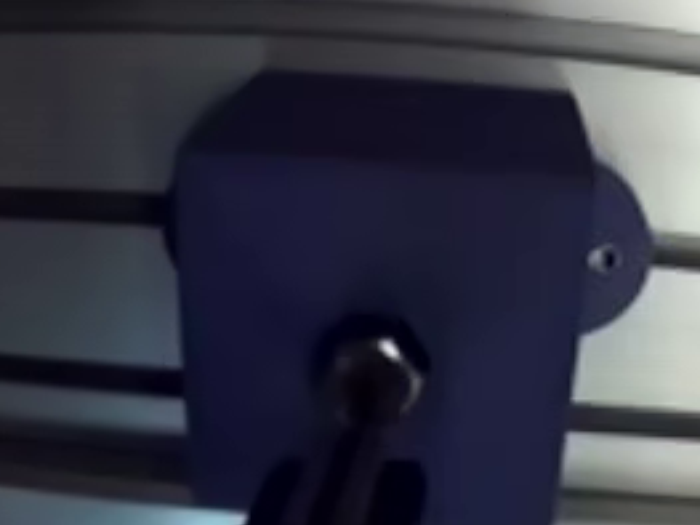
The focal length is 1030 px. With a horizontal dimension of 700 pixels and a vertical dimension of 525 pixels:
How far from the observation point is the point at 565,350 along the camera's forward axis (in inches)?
7.16

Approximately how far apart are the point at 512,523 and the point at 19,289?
15.4 cm

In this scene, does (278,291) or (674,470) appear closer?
(278,291)

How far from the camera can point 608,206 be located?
0.765ft

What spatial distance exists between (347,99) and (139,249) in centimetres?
7.9

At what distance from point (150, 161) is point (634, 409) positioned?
145mm

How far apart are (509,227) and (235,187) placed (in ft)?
0.159

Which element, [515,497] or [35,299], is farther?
[35,299]

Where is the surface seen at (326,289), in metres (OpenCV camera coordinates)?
(-0.004, 0.005, 0.184)

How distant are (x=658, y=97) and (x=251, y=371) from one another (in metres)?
0.115

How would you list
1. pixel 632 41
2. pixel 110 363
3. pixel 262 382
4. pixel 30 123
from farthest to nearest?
1. pixel 110 363
2. pixel 30 123
3. pixel 632 41
4. pixel 262 382

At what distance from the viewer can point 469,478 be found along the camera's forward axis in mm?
194

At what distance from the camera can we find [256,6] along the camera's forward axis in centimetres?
24.2

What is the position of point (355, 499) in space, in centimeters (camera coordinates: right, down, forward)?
(0.0, 3.6, 15.2)

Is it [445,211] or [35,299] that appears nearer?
[445,211]

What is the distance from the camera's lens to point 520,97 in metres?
0.225

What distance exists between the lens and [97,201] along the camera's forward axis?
10.50 inches

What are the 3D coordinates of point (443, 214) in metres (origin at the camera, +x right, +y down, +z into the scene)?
(0.016, -0.008, 0.176)

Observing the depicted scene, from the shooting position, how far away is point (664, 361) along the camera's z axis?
25.6 cm

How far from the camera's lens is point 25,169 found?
260 mm

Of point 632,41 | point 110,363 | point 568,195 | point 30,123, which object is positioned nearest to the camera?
point 568,195

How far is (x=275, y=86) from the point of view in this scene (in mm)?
226

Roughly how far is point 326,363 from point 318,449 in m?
0.016
